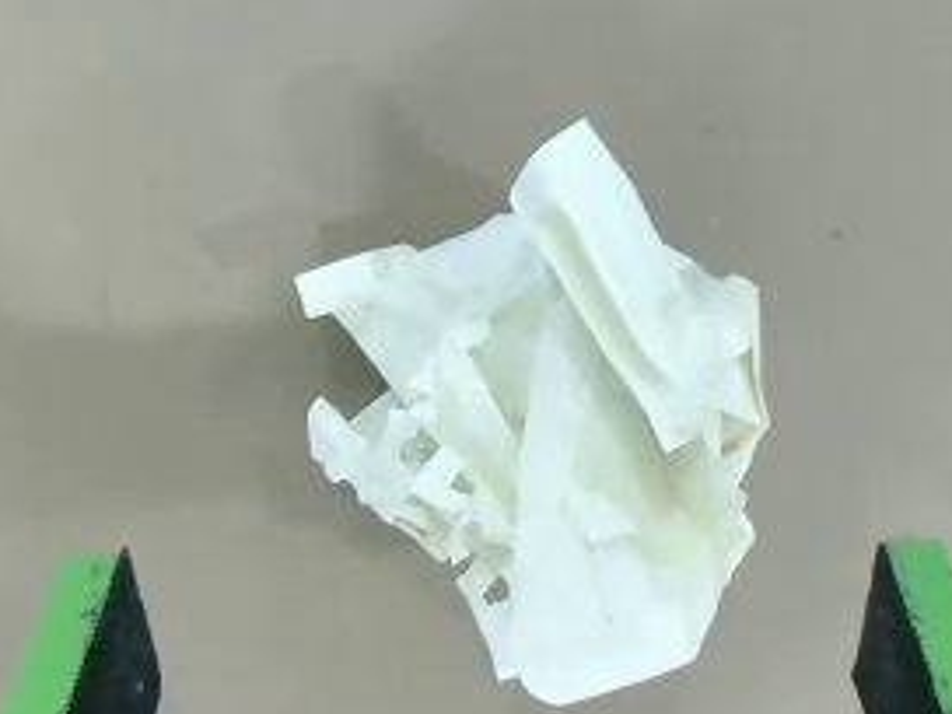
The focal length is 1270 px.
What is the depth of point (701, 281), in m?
0.17
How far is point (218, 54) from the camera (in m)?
0.18
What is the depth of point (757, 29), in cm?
18.5
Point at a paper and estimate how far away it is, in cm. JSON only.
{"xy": [565, 432], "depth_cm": 16.6}
